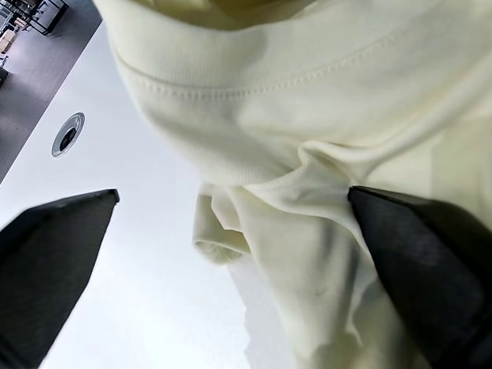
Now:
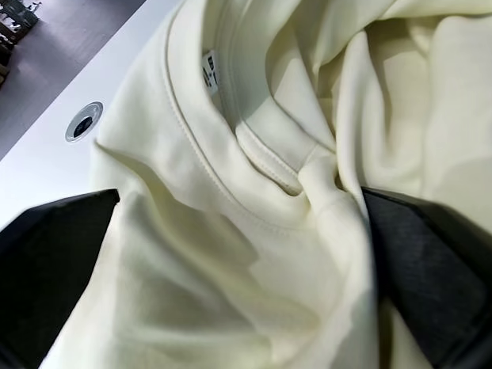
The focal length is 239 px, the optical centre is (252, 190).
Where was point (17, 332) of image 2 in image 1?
on the gripper
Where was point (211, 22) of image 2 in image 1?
out of view
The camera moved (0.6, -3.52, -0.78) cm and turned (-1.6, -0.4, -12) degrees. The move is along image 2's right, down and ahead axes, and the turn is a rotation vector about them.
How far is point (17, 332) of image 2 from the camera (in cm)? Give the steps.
Match in image 1: it moves with the camera, so can't triangulate
Estimated depth ~ 5.2 cm
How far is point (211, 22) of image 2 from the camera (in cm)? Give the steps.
Match in image 1: out of view, so can't triangulate
Estimated depth ~ 8.9 cm
